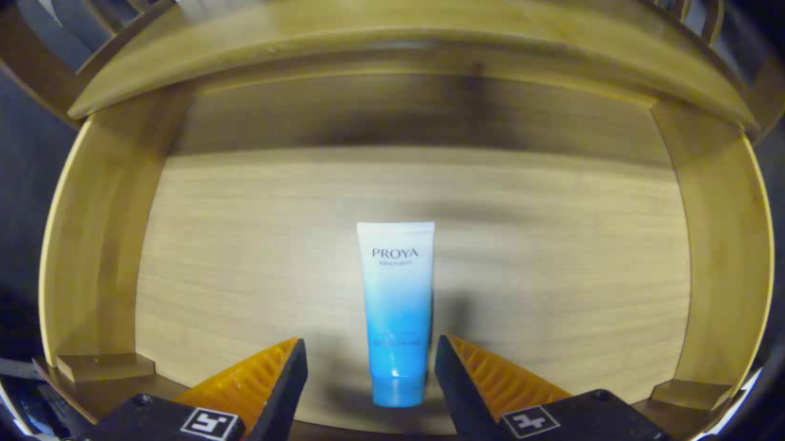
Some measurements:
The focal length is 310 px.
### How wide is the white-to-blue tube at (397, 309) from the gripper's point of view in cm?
4.1

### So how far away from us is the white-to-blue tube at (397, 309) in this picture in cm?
17.4

